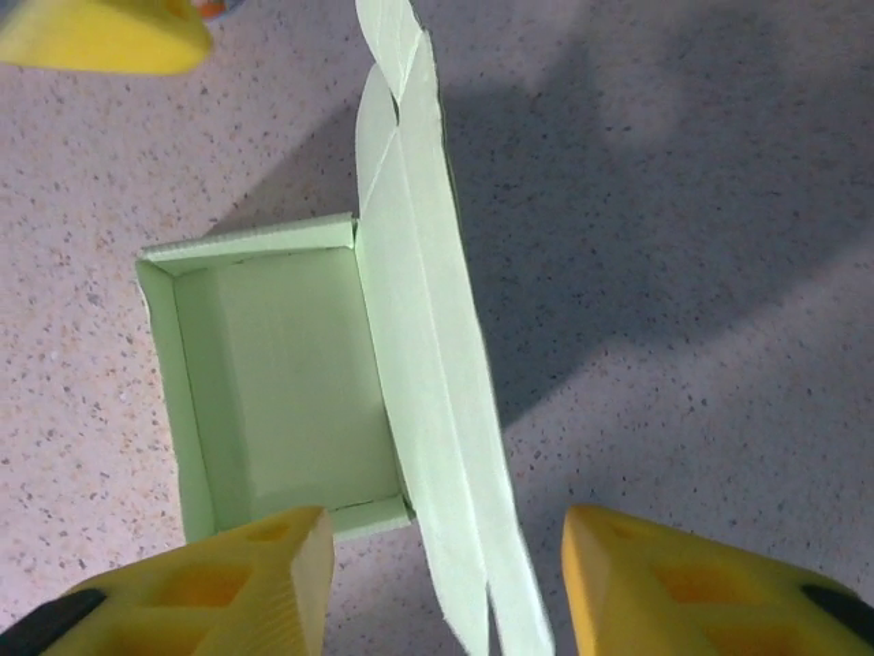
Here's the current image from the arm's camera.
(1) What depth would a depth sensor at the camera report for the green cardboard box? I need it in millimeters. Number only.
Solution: 292
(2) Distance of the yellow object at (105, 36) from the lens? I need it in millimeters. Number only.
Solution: 103
